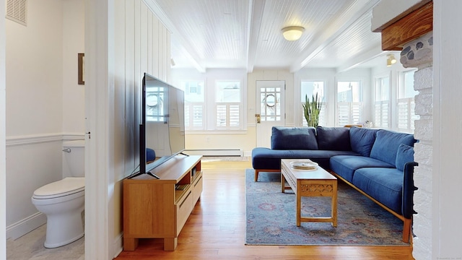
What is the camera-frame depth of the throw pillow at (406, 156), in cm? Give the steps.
Edges: (403, 144), (403, 171)
Physical size across the line of sight ~ 29.3 cm
Size in the image = 171 - 144 = 27 px
Focal length ~ 240 px
Distance = focal length * physical size / size in the image = 240 * 29.3 / 27 = 260.4 cm
